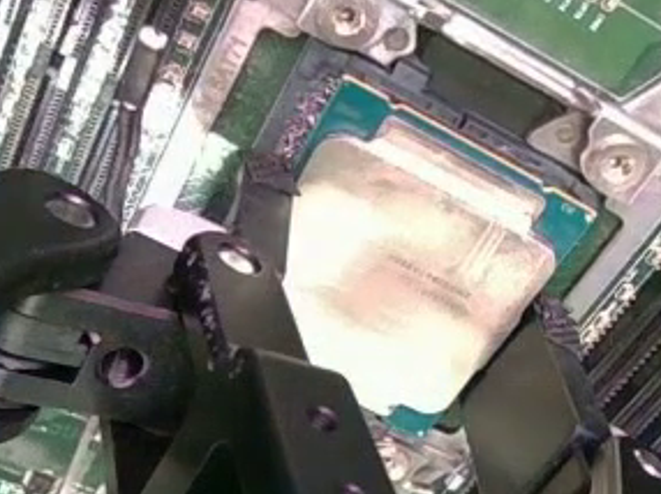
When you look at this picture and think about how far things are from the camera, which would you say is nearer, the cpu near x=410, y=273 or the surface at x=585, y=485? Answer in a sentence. The cpu near x=410, y=273 and the surface at x=585, y=485 differ in depth, and the closer of them is the surface at x=585, y=485.
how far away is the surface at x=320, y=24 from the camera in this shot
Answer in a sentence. The surface at x=320, y=24 sits 0.132 meters from the camera.
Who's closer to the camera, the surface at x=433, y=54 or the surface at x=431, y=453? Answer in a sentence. From the camera's viewpoint, the closer of the surface at x=433, y=54 and the surface at x=431, y=453 is the surface at x=433, y=54.
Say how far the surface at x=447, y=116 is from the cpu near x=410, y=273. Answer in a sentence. From the surface at x=447, y=116 to the cpu near x=410, y=273 it is 0.024 meters.
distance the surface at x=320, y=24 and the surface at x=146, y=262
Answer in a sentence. The surface at x=320, y=24 and the surface at x=146, y=262 are 0.043 meters apart.
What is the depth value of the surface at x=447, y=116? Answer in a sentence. From the viewpoint of this photo, the surface at x=447, y=116 is 0.139 meters away.
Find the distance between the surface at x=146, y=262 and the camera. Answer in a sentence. The surface at x=146, y=262 lies at roughly 0.114 meters from the camera.
